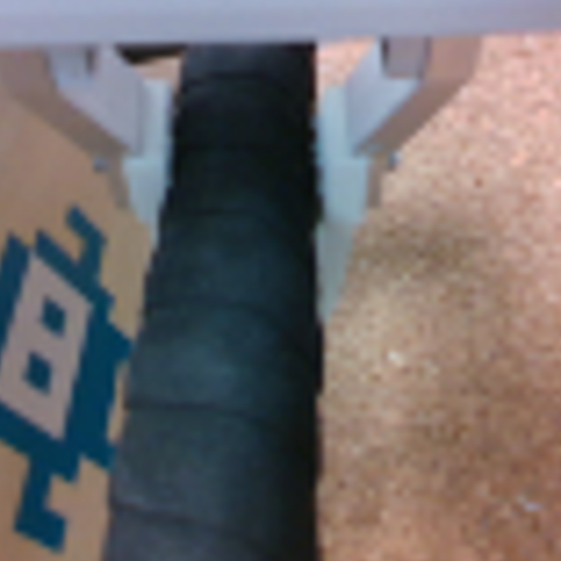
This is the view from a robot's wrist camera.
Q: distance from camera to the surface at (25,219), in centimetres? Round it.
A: In this image, the depth of the surface at (25,219) is roughly 15 cm.
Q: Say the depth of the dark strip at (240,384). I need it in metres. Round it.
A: The dark strip at (240,384) is at a depth of 0.12 m.
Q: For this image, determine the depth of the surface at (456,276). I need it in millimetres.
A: The z-distance from the camera to the surface at (456,276) is 254 mm.
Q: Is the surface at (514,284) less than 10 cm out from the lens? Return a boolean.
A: False
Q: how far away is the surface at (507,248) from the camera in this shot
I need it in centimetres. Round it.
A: Along the camera's viewing axis, the surface at (507,248) is 25 cm out.
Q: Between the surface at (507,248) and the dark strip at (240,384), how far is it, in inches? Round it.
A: The segment joining the dark strip at (240,384) and the surface at (507,248) has a length of 6 in.
